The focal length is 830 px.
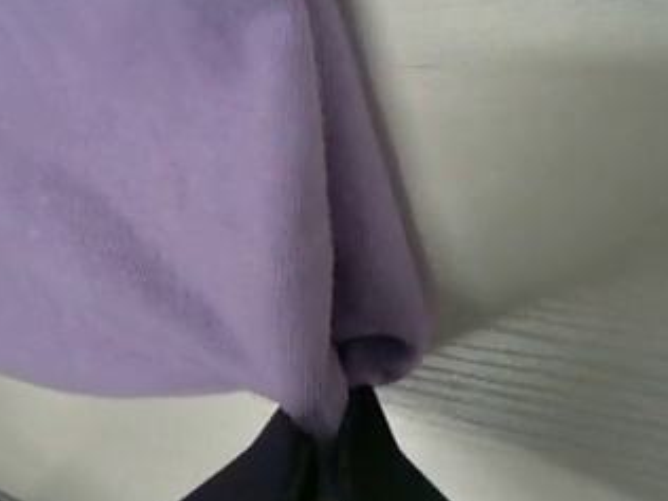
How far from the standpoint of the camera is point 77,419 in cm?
29.9

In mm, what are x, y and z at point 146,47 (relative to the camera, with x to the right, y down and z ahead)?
(-24, -26, 110)

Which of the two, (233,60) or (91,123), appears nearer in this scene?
(233,60)

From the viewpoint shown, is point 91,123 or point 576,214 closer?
point 576,214

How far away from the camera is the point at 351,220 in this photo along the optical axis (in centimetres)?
11.5

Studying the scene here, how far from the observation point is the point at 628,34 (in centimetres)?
7.8

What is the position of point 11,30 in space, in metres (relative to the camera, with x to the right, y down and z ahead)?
(-0.047, -0.032, 0.124)

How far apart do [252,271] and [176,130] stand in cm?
2.3

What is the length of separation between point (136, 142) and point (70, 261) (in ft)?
0.128

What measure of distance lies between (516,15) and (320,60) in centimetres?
2.6

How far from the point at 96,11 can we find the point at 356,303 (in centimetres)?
5.4

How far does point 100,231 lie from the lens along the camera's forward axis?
0.470ft

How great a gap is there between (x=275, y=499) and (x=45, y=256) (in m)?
0.089

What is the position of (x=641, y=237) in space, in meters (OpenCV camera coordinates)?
(0.035, -0.001, 0.094)

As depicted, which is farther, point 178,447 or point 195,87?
point 178,447

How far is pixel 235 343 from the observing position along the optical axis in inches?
5.53

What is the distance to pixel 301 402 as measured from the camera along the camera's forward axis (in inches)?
4.84

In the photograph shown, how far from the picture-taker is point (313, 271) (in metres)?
0.116

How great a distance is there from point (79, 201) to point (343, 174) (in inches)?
2.15

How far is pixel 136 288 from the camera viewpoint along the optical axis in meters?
0.147

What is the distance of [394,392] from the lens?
15.2cm

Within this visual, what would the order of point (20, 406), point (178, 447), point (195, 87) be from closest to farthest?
1. point (195, 87)
2. point (178, 447)
3. point (20, 406)

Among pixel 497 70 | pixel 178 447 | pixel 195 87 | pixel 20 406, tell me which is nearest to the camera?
pixel 497 70
